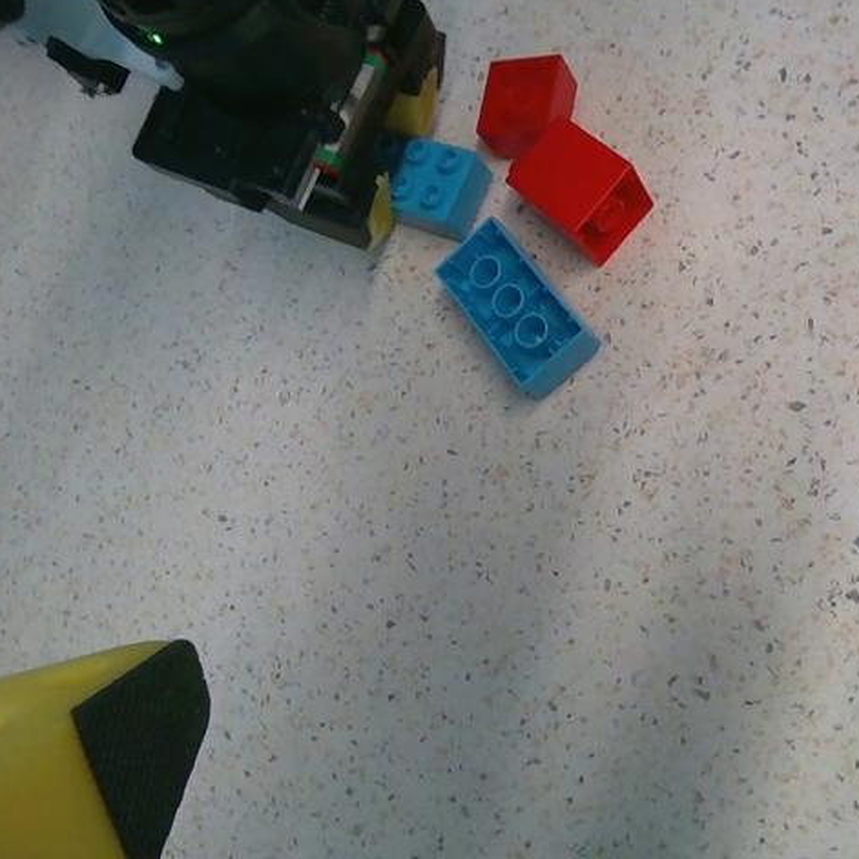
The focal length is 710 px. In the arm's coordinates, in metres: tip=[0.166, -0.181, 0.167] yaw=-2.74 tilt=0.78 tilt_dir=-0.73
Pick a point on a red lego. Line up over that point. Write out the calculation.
Red lego: at (584, 188)
Where the gripper would land: (730, 618)
Gap right in the image ≈ -0.037 m
Gap up in the image ≈ 0.146 m
Image right, in the arm's axes = (cos(yaw), sin(yaw)) = (cos(-2.74), sin(-2.74)) = (-0.920, -0.391)
Image up, in the arm's axes = (-sin(yaw), cos(yaw)) = (0.391, -0.920)
Move = gap right × image right + gap up × image up = -0.037 × (-0.920, -0.391) + 0.146 × (0.391, -0.920) = (0.091, -0.120) m
Target = tip + move = (0.166, -0.181) + (0.091, -0.120) = (0.257, -0.301) m
Length of the move = √(0.091² + (-0.120)²) = 0.151 m
Lined up to begin with (within 0.02 m)? 0.151 ≥ 0.02, so no
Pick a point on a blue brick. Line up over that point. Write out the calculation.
Blue brick: at (524, 320)
Where the gripper would land: (730, 618)
Gap right in the image ≈ -0.064 m
Gap up in the image ≈ 0.104 m
Image right, in the arm's axes = (cos(yaw), sin(yaw)) = (cos(-2.74), sin(-2.74)) = (-0.920, -0.391)
Image up, in the arm's axes = (-sin(yaw), cos(yaw)) = (0.391, -0.920)
Move = gap right × image right + gap up × image up = -0.064 × (-0.920, -0.391) + 0.104 × (0.391, -0.920) = (0.100, -0.071) m
Target = tip + move = (0.166, -0.181) + (0.100, -0.071) = (0.266, -0.252) m
Length of the move = √(0.100² + (-0.071)²) = 0.123 m
Lined up to begin with (within 0.02 m)? 0.123 ≥ 0.02, so no
